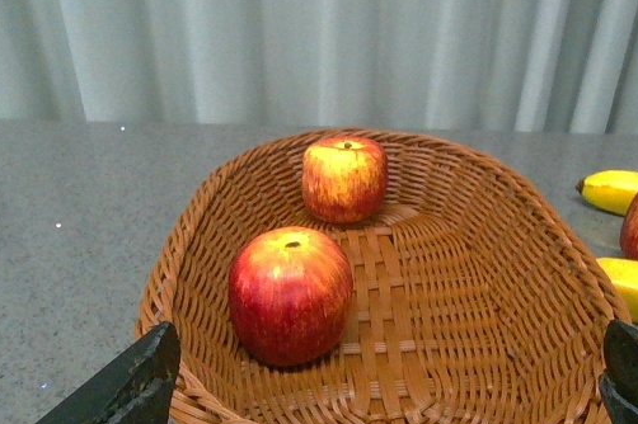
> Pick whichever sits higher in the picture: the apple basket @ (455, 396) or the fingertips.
In the picture, the fingertips appear higher than the apple basket @ (455, 396).
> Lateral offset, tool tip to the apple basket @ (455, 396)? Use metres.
0.051 m to the right.
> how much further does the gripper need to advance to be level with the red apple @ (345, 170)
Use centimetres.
Roughly 26.8 cm ahead of the tips.
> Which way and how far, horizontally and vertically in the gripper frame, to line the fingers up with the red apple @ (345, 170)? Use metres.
The gripper should go 0.003 m to the left and 0.085 m down.
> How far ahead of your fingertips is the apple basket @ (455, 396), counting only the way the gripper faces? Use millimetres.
It's 101 mm.
